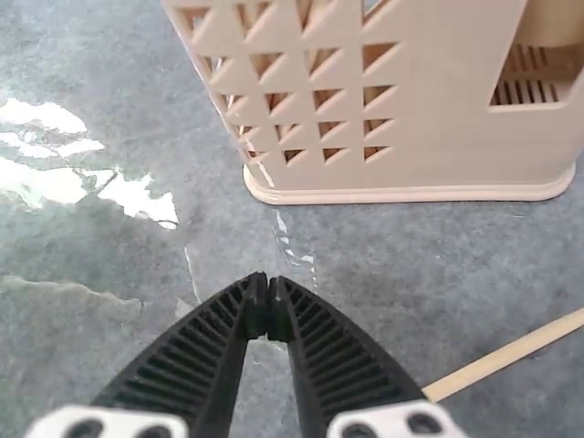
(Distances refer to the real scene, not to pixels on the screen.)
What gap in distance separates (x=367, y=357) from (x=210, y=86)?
3.60 inches

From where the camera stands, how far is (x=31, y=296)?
0.622 feet

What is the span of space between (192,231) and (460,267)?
0.390 feet

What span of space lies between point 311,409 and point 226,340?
2.7 cm

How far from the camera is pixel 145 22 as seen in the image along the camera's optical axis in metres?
0.27

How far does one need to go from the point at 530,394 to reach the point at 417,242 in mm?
67

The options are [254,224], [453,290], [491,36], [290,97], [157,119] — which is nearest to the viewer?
[491,36]

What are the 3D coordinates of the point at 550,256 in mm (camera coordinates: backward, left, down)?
(-164, -99, 15)

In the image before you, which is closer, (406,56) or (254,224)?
(406,56)

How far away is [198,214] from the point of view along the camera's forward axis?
19.7 cm

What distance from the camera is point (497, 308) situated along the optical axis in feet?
0.52

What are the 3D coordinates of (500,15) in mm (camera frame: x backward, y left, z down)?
(-101, -49, -50)

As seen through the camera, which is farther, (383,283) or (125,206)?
(125,206)

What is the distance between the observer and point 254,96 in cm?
13.0

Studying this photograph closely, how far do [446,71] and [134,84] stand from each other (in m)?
0.19

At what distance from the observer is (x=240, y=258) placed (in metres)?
0.18

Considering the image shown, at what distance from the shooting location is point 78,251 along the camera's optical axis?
197 millimetres

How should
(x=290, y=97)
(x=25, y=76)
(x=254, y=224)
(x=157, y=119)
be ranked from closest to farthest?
(x=290, y=97)
(x=254, y=224)
(x=157, y=119)
(x=25, y=76)

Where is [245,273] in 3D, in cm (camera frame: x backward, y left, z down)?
(-18.0, 2.4, 2.4)

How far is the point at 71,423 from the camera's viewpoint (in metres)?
0.07

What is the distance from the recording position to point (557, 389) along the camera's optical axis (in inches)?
5.63

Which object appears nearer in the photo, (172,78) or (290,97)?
(290,97)

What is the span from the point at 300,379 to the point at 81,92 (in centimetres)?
23.5
